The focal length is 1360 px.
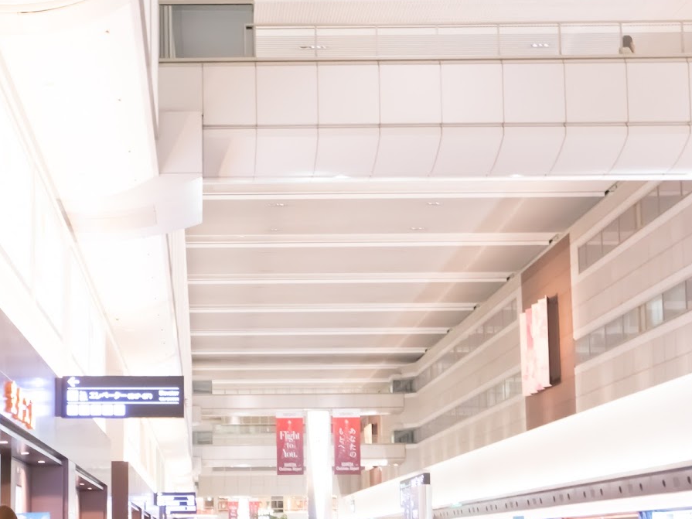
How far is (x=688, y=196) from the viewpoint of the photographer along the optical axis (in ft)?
85.4

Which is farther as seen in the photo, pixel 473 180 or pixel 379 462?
pixel 379 462

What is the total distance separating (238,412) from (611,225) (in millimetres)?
27760

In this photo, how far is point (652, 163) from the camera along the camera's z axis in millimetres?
16705

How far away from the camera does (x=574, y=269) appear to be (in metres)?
32.7

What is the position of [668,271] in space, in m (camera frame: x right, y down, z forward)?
(6.13, 0.26, 26.90)

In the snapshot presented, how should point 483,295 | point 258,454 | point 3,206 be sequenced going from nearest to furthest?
point 3,206
point 483,295
point 258,454

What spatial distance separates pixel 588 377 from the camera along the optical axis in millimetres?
32094

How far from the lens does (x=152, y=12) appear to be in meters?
12.7

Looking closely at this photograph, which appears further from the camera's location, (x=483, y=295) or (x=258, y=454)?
(x=258, y=454)

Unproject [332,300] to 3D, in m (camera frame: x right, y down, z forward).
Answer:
(-0.40, 1.14, 37.76)

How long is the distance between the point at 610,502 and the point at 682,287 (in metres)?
5.98

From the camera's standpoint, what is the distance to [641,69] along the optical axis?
16292mm

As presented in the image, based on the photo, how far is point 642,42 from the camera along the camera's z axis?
18.0m

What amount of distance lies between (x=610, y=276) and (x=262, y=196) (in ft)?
28.9

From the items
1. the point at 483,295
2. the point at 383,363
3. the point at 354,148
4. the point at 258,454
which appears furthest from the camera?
the point at 258,454

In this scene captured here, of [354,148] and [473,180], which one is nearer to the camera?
[354,148]

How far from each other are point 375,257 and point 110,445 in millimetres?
9111

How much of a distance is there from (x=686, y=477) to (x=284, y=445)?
22099 millimetres

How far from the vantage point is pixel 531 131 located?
52.9ft

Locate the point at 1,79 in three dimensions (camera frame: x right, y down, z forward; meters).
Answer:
(-3.13, -1.64, 12.22)

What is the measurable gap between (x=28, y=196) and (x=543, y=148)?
19.7ft

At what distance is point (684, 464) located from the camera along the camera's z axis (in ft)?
80.7
